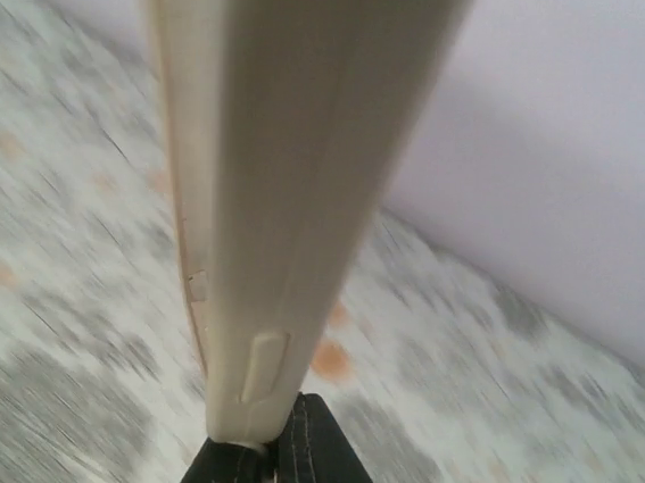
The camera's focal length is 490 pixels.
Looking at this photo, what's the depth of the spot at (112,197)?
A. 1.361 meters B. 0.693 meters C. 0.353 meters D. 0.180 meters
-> C.
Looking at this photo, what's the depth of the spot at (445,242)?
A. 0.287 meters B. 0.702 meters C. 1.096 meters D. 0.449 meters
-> D.
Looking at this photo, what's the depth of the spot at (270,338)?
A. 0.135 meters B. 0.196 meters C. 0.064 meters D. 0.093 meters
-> C.
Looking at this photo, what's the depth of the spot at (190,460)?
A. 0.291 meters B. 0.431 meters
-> A.
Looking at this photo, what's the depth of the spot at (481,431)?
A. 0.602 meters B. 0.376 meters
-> B.
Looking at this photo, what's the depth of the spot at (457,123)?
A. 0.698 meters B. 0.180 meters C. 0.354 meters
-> C.
